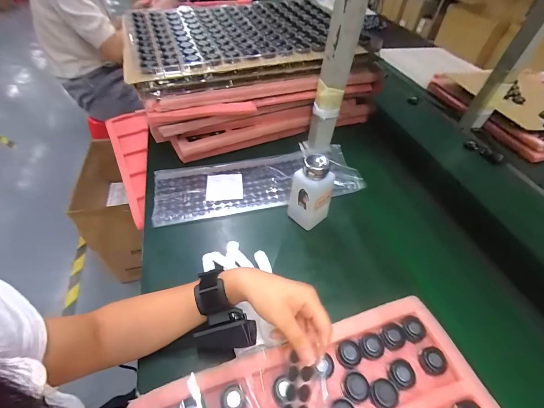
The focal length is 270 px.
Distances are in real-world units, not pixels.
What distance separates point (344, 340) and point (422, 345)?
9.7cm

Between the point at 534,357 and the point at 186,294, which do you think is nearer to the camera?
the point at 186,294

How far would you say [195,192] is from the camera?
0.51 m

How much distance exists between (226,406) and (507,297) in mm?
612

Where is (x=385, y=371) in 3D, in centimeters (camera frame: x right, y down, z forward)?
(13.6, 20.0, 31.7)

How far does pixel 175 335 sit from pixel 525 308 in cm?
66.9

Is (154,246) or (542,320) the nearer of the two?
(154,246)

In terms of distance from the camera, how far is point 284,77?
53.3cm

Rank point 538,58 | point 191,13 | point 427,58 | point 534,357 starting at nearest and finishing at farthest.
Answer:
point 534,357 → point 191,13 → point 427,58 → point 538,58

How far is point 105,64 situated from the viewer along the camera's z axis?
1070mm

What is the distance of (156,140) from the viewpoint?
21.48 inches

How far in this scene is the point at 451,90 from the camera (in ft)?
2.69

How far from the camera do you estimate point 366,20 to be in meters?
1.37

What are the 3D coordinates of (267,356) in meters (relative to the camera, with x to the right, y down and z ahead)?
(-0.005, 0.179, 0.312)

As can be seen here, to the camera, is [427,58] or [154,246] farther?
[427,58]

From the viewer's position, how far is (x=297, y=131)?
639 millimetres

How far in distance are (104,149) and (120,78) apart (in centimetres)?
30.6

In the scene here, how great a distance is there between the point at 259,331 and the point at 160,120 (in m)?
0.40

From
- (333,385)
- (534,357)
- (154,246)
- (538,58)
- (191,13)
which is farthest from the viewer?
(538,58)

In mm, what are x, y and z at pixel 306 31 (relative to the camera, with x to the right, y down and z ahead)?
(79, -395, 609)

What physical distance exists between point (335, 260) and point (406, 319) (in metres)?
0.12

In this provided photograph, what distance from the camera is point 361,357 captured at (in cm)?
31.7

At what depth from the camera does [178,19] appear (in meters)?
0.64
